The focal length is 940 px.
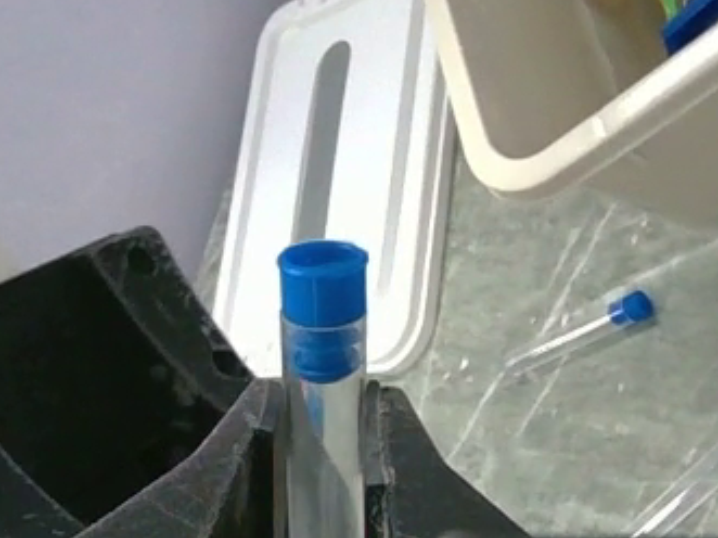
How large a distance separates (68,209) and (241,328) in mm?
167

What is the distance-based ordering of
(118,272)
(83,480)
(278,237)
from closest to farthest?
1. (83,480)
2. (118,272)
3. (278,237)

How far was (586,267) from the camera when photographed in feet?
1.51

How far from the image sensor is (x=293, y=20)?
2.339 ft

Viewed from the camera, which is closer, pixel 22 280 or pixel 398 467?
pixel 398 467

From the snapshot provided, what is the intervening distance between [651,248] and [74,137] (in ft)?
1.45

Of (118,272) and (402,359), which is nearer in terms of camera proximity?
(118,272)

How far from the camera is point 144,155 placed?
2.399 ft

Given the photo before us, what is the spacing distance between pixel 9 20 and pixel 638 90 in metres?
0.51

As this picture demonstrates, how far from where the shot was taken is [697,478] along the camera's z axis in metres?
0.38

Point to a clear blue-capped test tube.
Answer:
[319,319]

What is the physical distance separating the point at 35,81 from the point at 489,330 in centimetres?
38.5

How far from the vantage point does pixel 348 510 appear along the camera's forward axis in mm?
151

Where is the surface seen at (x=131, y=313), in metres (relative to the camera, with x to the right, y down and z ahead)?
(-0.051, 0.010, 0.212)

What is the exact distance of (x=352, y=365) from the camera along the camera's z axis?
0.464 feet

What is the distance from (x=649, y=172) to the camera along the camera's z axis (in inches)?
12.36

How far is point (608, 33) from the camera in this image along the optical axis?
44.4 cm

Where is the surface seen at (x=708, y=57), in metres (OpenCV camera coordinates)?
(0.098, -0.059, 0.264)
